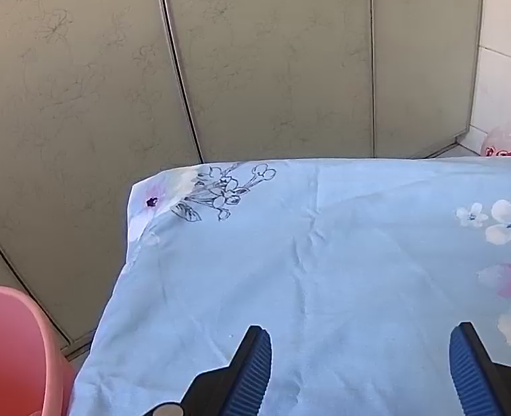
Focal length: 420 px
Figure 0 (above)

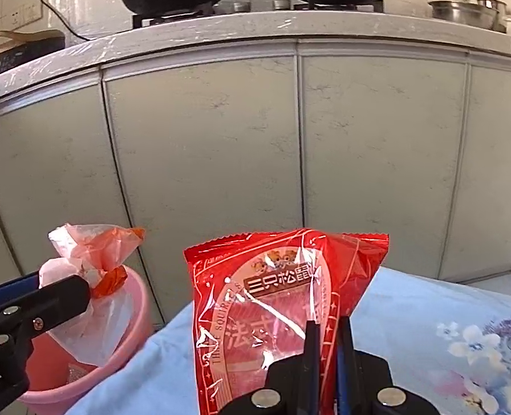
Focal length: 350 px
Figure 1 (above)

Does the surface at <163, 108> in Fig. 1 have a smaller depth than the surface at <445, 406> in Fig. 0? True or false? False
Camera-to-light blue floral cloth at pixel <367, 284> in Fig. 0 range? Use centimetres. 24 centimetres
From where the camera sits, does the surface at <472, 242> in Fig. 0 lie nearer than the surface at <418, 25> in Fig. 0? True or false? True
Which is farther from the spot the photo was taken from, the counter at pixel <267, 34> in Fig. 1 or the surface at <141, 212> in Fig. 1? The surface at <141, 212> in Fig. 1
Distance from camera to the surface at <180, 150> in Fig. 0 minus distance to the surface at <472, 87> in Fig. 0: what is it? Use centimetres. -30 centimetres
